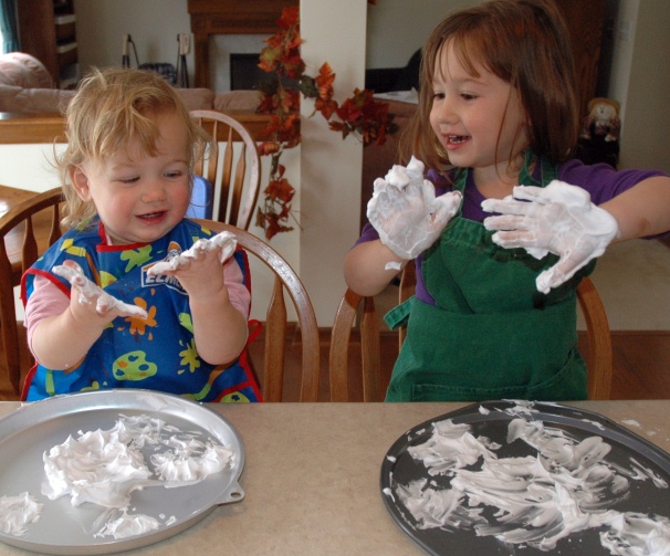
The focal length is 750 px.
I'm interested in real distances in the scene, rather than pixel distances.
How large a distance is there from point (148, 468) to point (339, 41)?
205 centimetres

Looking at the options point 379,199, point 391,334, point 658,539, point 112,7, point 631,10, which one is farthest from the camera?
point 112,7

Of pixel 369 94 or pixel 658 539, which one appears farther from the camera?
pixel 369 94

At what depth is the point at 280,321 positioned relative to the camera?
4.26 feet

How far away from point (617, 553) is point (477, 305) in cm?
55

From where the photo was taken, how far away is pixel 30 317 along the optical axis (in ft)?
3.63

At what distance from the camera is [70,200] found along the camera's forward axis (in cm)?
127

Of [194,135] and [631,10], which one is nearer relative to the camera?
[194,135]

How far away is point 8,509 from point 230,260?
57cm

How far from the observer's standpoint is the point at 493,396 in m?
1.22

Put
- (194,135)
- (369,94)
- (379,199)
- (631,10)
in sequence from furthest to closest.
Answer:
(631,10) → (369,94) → (194,135) → (379,199)

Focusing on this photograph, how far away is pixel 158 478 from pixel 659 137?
5157 millimetres

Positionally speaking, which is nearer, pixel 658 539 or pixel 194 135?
pixel 658 539

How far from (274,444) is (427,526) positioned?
23 cm

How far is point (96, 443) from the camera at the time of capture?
910 mm

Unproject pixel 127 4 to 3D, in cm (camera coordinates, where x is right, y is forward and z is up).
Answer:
(-191, 689, 252)

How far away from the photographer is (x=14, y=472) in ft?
2.84

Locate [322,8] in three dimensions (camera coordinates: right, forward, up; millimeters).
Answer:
(-44, 2584, 931)

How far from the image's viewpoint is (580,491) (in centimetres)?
84

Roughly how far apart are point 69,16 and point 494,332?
21.5 feet

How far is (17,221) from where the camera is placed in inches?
55.7

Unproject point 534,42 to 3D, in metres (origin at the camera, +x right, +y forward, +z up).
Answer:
(0.30, 1.14, 0.36)

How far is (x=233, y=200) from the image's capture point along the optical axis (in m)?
2.30
